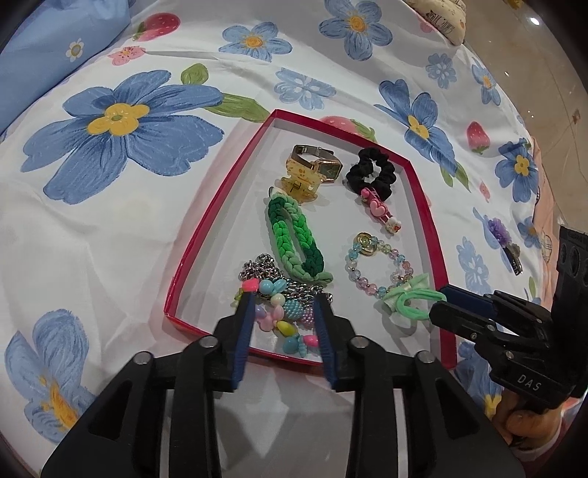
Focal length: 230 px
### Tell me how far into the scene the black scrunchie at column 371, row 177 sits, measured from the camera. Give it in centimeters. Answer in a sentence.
The image puts the black scrunchie at column 371, row 177 at a depth of 26.7 cm.

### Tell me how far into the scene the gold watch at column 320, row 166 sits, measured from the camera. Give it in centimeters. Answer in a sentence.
The image puts the gold watch at column 320, row 166 at a depth of 23.0 cm.

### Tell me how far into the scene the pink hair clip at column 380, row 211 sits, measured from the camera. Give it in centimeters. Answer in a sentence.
The image puts the pink hair clip at column 380, row 211 at a depth of 22.2 cm.

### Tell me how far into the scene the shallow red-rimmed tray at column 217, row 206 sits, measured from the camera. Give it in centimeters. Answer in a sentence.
The image puts the shallow red-rimmed tray at column 217, row 206 at a depth of 16.2 cm.

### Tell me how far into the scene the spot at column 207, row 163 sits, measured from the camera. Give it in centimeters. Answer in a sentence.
The image puts the spot at column 207, row 163 at a depth of 20.3 cm.

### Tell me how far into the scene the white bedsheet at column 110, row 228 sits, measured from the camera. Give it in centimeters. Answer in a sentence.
The image puts the white bedsheet at column 110, row 228 at a depth of 13.4 cm.

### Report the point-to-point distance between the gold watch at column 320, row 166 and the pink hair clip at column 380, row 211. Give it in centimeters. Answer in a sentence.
In the real scene, the gold watch at column 320, row 166 and the pink hair clip at column 380, row 211 are separated by 8.1 cm, point to point.

